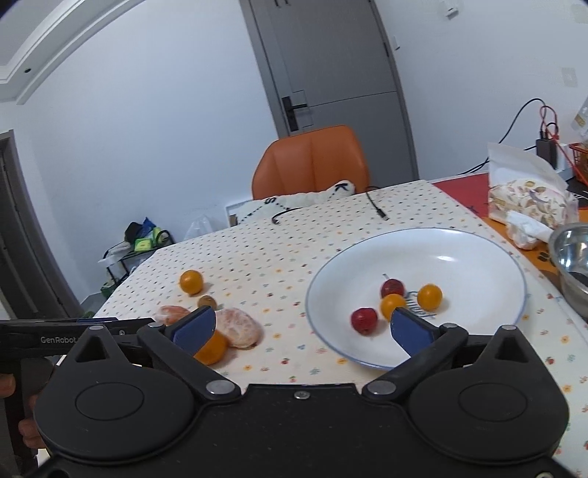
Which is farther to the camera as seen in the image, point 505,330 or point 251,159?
point 251,159

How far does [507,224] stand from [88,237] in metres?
2.759

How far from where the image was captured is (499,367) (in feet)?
0.178

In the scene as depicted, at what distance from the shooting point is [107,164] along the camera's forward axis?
1.697 m

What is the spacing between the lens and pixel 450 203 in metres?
0.436

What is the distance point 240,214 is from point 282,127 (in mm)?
895

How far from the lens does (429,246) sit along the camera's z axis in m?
0.295

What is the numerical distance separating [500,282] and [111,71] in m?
2.419

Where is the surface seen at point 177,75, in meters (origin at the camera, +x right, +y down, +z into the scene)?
(-0.850, -1.141, 1.479)

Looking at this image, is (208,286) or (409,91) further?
(409,91)

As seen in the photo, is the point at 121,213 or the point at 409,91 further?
the point at 121,213

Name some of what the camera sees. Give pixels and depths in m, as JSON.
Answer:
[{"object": "plate", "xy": [331, 272], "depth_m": 0.292}]

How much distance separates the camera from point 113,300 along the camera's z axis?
0.448m

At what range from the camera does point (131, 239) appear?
1798mm

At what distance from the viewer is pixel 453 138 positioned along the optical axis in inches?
45.34

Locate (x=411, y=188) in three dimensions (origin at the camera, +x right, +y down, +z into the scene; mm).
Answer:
(242, -120, 566)

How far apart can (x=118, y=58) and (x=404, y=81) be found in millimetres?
2074

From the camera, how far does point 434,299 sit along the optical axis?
222 mm
